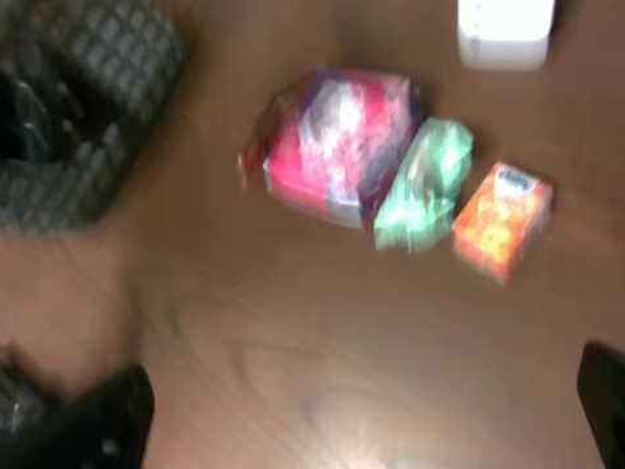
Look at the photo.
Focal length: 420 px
The TCP must translate sideways to align with the small orange tissue pack, by 0.124 m right.
Along the tool axis, the small orange tissue pack sits beyond the tool tip by 0.256 m.
